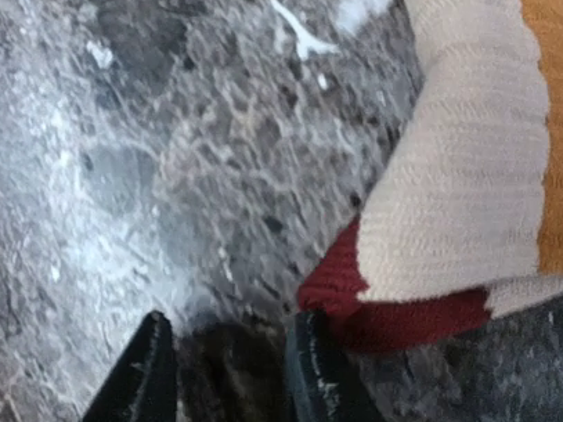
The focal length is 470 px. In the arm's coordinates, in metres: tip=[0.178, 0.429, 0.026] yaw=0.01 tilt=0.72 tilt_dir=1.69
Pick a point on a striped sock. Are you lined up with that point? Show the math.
Striped sock: pixel (529, 187)
Going straight down, the gripper lands at: (237, 325)
Error right in the image ≈ 0.055 m
Error up in the image ≈ 0.026 m
Image right, in the arm's axes = (cos(yaw), sin(yaw)) = (cos(0.01), sin(0.01)) = (1.000, 0.010)
Image up, in the arm's axes = (-sin(yaw), cos(yaw)) = (-0.010, 1.000)
Move = error right * image right + error up * image up = 0.055 * (1.000, 0.010) + 0.026 * (-0.010, 1.000) = (0.055, 0.027) m
New position = tip + move = (0.178, 0.429) + (0.055, 0.027) = (0.233, 0.456) m
Distance to move = sqrt(0.055^2 + 0.027^2) = 0.061 m
Lined up (within 0.02 m)? 0.061 >= 0.02, so no
